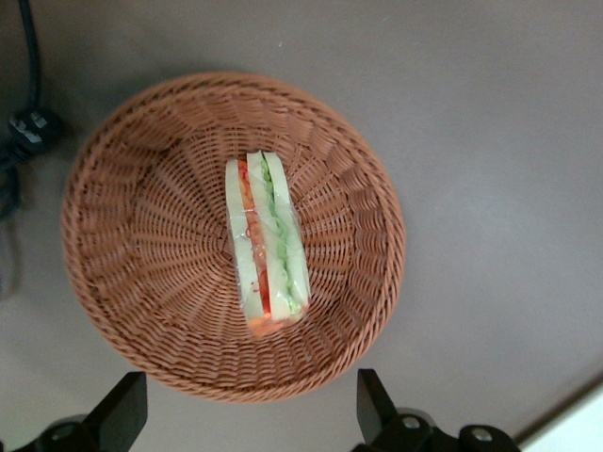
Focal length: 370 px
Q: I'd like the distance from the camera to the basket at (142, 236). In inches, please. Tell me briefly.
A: That's 13.2 in.
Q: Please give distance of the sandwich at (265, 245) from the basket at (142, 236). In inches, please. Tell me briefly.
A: They're about 5.4 in apart.
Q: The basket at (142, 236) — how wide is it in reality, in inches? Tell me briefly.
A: It measures about 11.2 in.
